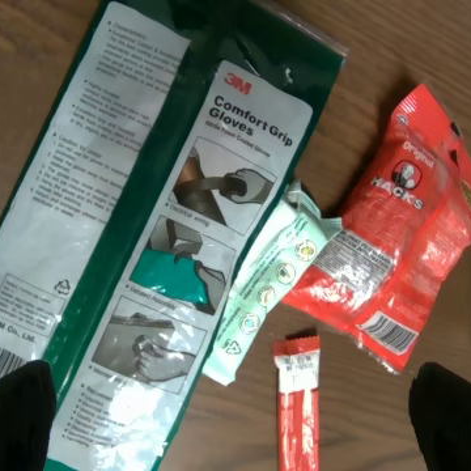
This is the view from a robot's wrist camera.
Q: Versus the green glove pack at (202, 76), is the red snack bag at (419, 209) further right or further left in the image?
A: Right.
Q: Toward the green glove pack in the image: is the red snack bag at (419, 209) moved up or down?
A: Up.
